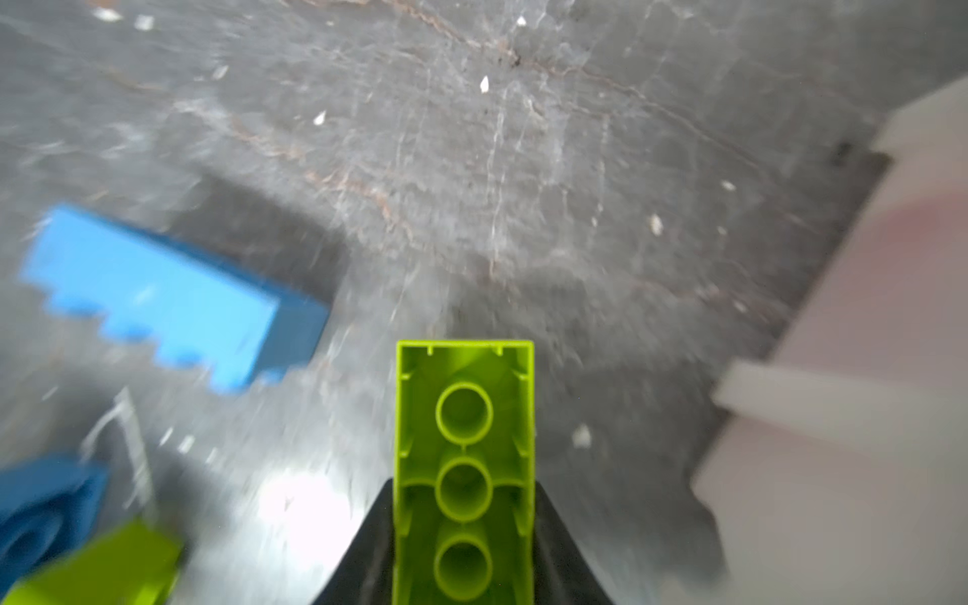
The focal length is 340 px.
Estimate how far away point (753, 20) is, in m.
0.114
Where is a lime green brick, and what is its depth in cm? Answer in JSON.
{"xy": [489, 448], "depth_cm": 8.0}
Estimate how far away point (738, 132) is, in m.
0.112
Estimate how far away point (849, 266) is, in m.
0.102
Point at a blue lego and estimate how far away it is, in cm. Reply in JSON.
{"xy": [223, 320], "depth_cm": 8.2}
